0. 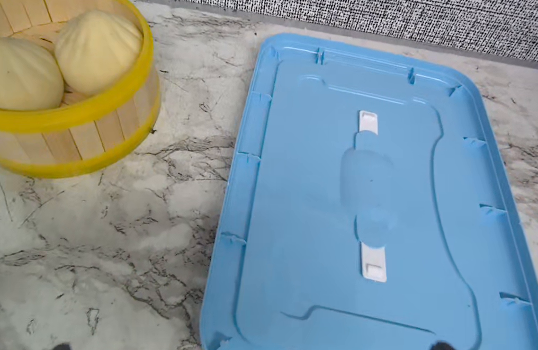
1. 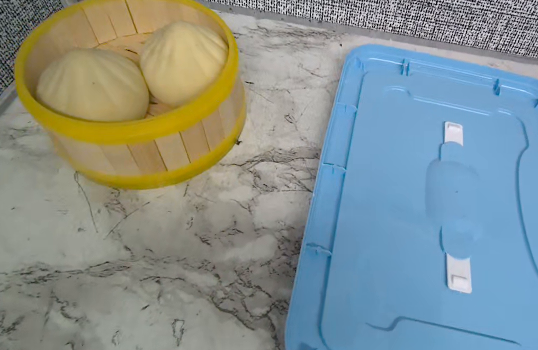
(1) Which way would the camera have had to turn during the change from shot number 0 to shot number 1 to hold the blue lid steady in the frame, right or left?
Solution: right
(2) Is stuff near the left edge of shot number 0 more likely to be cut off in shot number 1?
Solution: no
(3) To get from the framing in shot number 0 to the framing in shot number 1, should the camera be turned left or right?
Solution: left
